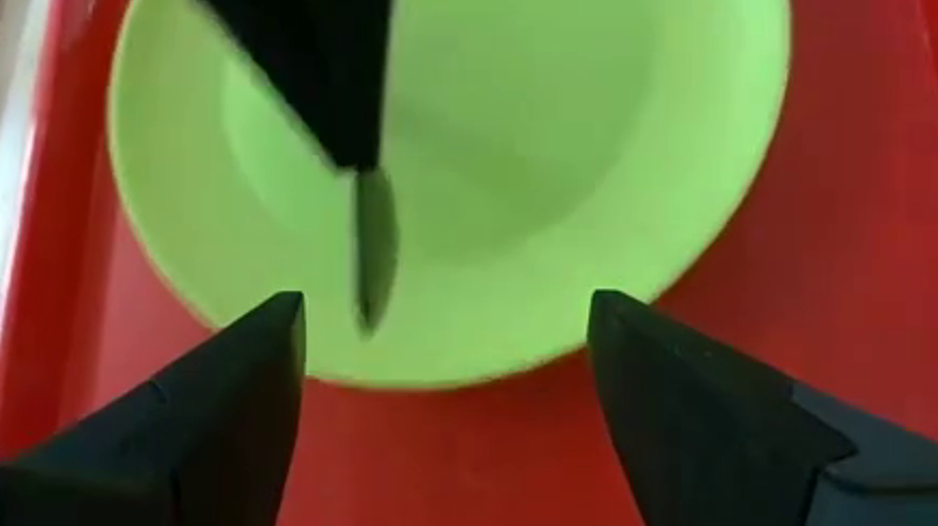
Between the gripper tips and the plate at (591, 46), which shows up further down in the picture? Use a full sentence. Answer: In the picture, the gripper tips appear further down.
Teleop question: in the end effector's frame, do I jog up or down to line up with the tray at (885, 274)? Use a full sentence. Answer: In the tool frame, the vertical direction toward the tray at (885, 274) is down.
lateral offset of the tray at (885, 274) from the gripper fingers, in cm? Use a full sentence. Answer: The left/right displacement of the tray at (885, 274) relative to the tool tip is 14.1 centimeters right.
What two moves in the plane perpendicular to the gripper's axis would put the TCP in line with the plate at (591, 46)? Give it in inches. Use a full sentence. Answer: The alignment correction needed for the plate at (591, 46) in gripper coordinates is 2.4 inches right and 0.9 inches up.
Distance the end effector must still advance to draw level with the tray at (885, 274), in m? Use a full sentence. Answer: In the pointing direction, the distance still to close between the jaws and the tray at (885, 274) is 0.097 meters.
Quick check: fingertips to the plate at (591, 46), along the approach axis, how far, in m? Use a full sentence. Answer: The gripper's remaining advance to be level with the plate at (591, 46) is 0.157 meters.
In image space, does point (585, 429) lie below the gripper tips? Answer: Yes.
